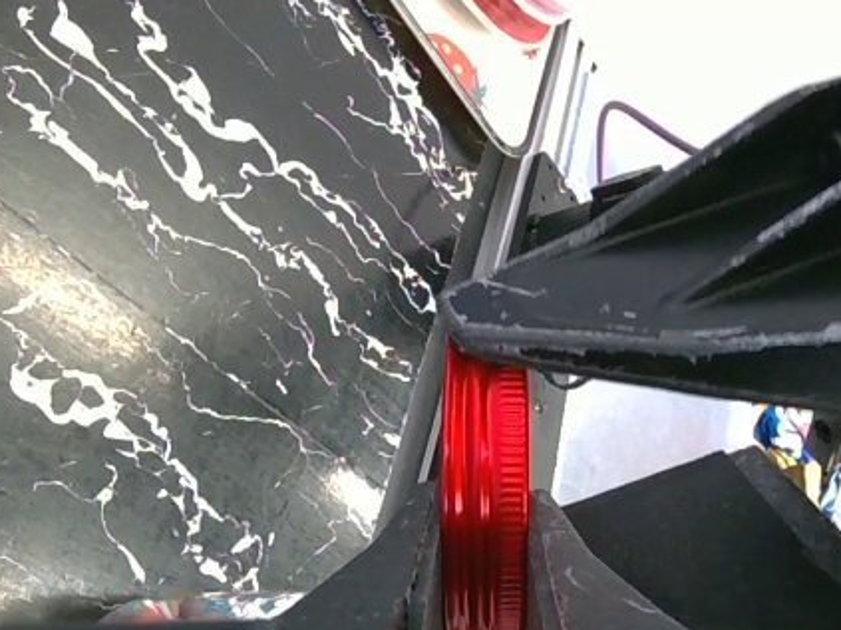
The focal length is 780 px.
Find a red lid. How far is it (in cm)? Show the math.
Location: (486, 394)
Edge pixels: (440, 496), (527, 496)
Size in pixels = 527 - 440 = 87 px
Actual size ≈ 1.3 cm
Depth = focal length · actual size / size in pixels = 780 · 1.3 / 87 = 11.7 cm
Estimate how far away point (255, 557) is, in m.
0.369
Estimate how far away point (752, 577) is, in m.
0.164
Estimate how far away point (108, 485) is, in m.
0.316
